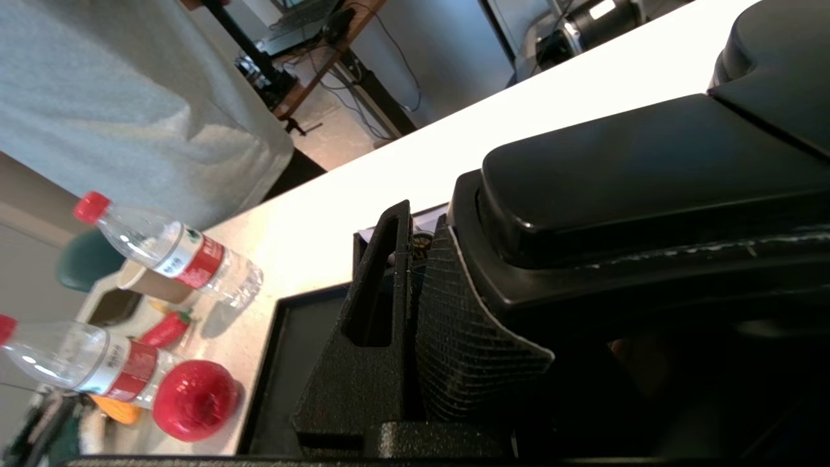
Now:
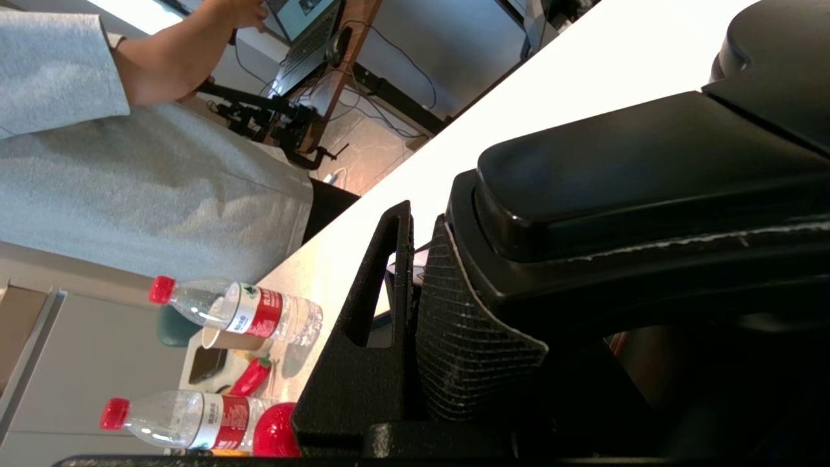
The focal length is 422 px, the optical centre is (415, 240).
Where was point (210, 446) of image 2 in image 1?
[102, 392]
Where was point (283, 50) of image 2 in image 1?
[275, 15]
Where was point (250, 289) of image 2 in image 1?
[192, 232]
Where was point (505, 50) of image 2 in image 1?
[492, 78]
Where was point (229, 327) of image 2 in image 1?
[159, 267]
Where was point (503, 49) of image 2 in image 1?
[490, 77]
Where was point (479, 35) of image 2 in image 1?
[471, 59]
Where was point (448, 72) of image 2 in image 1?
[433, 86]
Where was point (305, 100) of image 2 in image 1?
[289, 68]
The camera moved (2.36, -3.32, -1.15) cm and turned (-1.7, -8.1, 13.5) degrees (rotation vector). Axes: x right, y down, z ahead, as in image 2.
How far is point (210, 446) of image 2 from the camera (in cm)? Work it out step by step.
In image 1: (102, 392)
Lens distortion: small
With the camera's turn undone = (102, 392) rotated by (1.7, 8.1, -13.5) degrees = (226, 422)
Disparity in y = 422 - 446 = -24 px
Pixels from centre = 422 - 240 = 182 px
Depth = (focal length * move down - pixels from centre * move ahead) / disparity = (422 * (-3.32) - 182 * (-1.15)) / (-24) = (-1401.04 - (-209.3)) / (-24) = -1191.74 / (-24) = 49.7 cm
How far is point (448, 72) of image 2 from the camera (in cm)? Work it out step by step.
In image 1: (433, 86)
Lens distortion: small
With the camera's turn undone = (433, 86) rotated by (1.7, 8.1, -13.5) degrees = (454, 63)
Disparity in y = 63 - 72 = -9 px, too small to triangulate
Estimated depth ~ 170.3 cm
